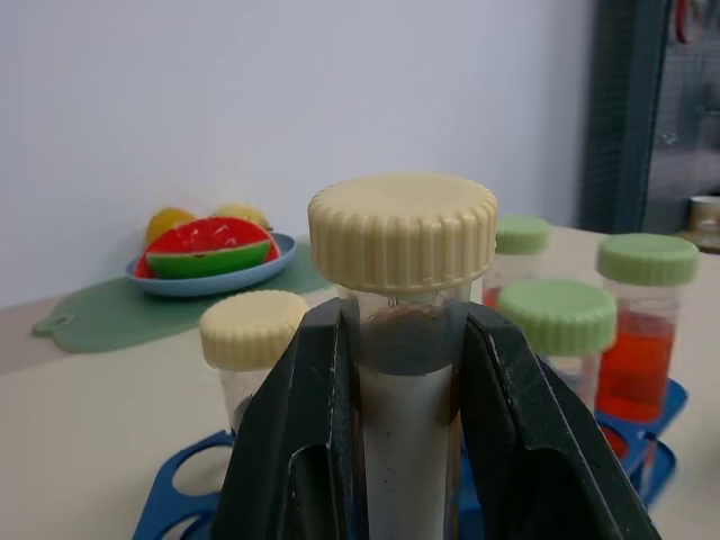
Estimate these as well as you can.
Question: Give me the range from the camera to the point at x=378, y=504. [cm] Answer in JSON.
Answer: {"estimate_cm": 9.3}

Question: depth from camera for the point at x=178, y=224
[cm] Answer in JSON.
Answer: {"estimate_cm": 56.4}

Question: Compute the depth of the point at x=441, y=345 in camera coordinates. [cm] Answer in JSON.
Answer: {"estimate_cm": 7.9}

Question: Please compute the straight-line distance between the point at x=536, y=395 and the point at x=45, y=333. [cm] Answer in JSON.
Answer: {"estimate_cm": 51.4}

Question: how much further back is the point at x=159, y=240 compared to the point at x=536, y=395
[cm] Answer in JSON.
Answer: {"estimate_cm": 46.9}

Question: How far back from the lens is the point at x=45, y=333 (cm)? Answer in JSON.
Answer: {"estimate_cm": 44.3}

